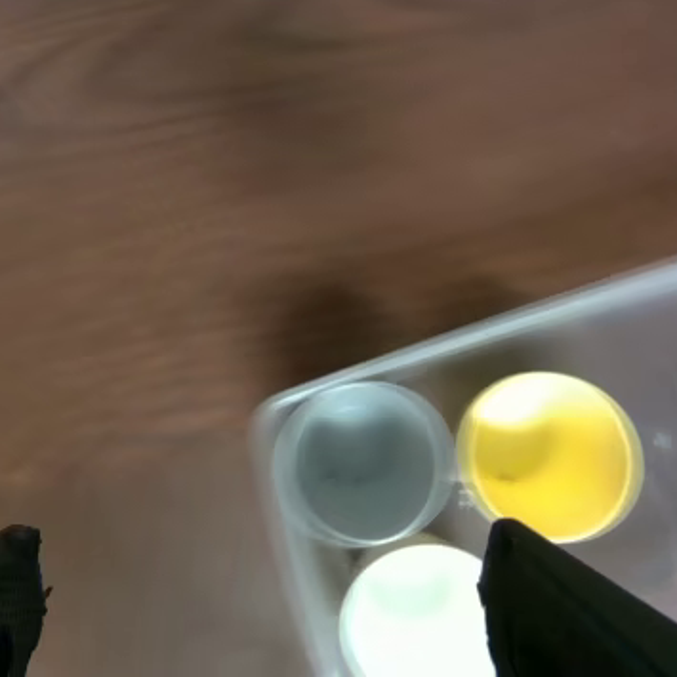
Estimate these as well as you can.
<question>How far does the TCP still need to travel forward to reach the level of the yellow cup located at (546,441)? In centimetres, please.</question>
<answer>17.7 cm</answer>
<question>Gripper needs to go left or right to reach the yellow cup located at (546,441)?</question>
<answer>right</answer>
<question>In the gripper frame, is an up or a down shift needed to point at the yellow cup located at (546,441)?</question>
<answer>down</answer>
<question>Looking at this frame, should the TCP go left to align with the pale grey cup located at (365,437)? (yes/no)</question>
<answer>no</answer>
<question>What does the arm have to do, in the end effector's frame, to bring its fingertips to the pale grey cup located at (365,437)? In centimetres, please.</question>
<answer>right by 5.9 cm, down by 11.0 cm, forward by 18.5 cm</answer>
